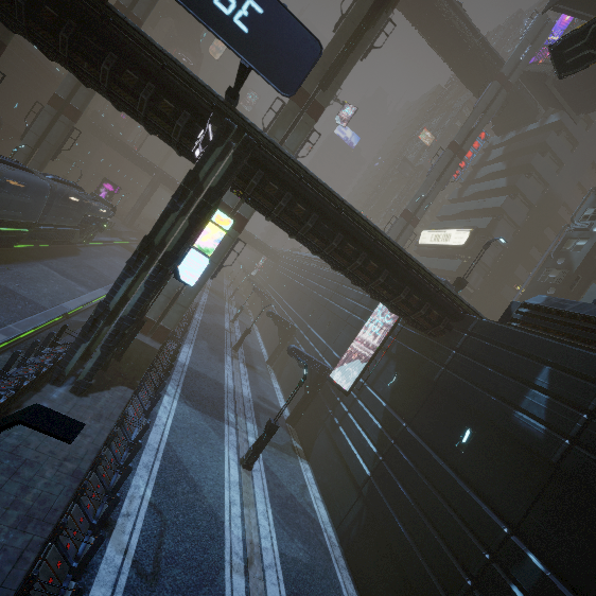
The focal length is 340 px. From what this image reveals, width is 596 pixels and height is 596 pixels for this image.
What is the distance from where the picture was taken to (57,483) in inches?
384

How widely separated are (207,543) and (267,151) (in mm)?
13594

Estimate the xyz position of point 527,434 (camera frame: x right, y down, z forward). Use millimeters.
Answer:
(7466, 4421, 10582)

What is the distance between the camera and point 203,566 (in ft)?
32.7

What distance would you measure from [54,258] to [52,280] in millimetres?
5622

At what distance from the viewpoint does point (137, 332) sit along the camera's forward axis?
17.6m

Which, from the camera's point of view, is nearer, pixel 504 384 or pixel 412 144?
pixel 504 384

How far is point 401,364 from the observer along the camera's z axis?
18309mm

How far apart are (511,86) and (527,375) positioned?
39.2m

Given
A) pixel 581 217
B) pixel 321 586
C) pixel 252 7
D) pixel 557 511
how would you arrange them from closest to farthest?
pixel 557 511
pixel 252 7
pixel 321 586
pixel 581 217

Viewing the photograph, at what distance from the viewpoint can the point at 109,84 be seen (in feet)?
39.4

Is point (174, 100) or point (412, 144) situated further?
point (412, 144)

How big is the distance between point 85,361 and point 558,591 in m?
18.4

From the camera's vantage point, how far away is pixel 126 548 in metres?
9.15

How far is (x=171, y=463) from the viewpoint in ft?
43.2

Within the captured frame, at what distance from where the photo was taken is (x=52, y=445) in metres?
10.8

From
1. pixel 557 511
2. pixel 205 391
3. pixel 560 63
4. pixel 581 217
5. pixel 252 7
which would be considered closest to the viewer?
pixel 557 511

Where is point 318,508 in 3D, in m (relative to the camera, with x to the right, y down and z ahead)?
(1.05, 10.32, 16.43)

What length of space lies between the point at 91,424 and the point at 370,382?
1378 cm

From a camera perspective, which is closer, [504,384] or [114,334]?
[504,384]

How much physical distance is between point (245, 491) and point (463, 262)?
34.2 meters

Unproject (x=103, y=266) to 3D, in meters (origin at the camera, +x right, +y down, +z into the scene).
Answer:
(-19.75, -3.17, 35.73)

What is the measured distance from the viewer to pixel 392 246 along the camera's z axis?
571 inches
